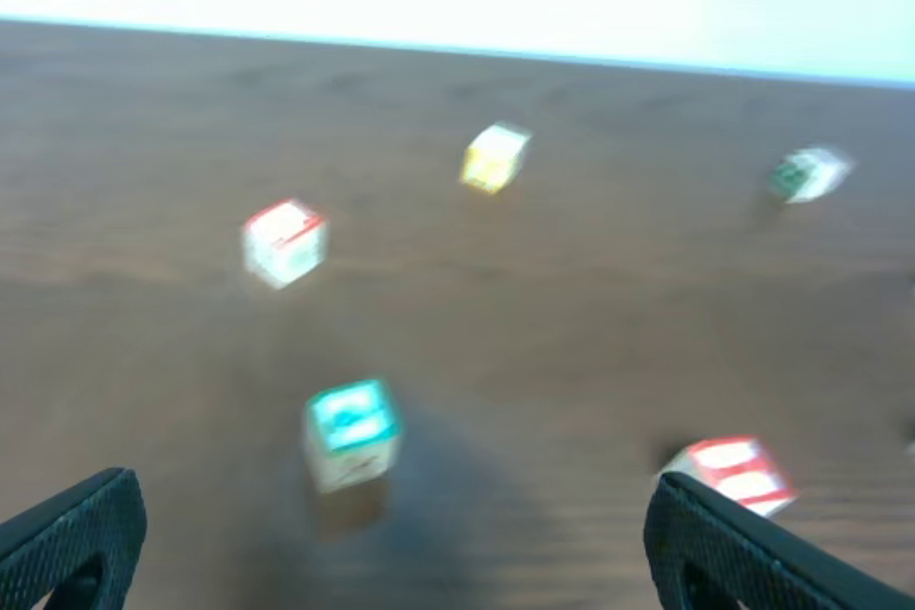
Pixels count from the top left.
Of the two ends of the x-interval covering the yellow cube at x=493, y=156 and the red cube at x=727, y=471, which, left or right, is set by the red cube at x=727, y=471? right
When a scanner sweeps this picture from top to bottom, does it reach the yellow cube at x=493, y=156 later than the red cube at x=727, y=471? no
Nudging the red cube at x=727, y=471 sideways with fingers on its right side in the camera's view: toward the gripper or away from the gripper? toward the gripper
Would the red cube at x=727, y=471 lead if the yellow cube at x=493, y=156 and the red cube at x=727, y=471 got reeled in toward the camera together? yes
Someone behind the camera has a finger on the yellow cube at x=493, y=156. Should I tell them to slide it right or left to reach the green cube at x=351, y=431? left
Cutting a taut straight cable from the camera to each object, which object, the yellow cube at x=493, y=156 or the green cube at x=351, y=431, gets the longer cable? the yellow cube
